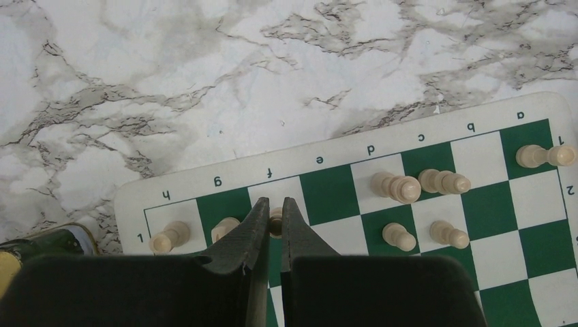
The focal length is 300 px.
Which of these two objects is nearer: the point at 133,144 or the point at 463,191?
the point at 463,191

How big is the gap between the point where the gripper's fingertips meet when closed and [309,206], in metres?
0.064

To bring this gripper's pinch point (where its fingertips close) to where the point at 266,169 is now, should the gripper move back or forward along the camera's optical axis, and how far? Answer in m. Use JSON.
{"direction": "forward", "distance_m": 0.059}

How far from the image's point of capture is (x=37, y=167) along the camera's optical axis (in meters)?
0.205

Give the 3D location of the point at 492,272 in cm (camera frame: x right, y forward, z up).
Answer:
(14.6, 21.3, -7.7)

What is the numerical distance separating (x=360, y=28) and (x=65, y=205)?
0.244 m

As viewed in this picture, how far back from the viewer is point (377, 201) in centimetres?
21.0

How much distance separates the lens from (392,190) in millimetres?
171

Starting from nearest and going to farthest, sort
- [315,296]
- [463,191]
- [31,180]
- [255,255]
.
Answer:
[315,296], [255,255], [463,191], [31,180]

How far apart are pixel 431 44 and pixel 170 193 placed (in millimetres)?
214

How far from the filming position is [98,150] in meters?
0.206

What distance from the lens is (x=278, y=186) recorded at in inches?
8.21

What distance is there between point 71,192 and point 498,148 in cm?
30.7

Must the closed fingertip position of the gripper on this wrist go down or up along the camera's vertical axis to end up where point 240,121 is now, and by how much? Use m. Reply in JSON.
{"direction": "up", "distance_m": 0.051}

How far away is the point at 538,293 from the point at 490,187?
0.087 m

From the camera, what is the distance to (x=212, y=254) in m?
0.078

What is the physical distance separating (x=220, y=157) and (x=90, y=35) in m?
0.124

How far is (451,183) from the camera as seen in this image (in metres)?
0.173

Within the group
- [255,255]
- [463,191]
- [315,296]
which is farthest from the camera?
[463,191]

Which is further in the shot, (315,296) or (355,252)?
(355,252)

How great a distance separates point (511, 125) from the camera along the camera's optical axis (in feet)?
0.695

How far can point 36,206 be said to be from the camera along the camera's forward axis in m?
0.206

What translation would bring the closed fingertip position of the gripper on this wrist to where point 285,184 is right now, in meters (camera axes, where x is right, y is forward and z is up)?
(0.003, 0.059, 0.007)

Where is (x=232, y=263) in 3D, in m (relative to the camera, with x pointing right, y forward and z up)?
(-0.014, 0.070, -0.023)

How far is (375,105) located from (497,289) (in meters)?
0.162

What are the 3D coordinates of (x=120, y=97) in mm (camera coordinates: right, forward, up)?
(-120, 206, 49)

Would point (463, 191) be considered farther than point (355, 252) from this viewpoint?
No
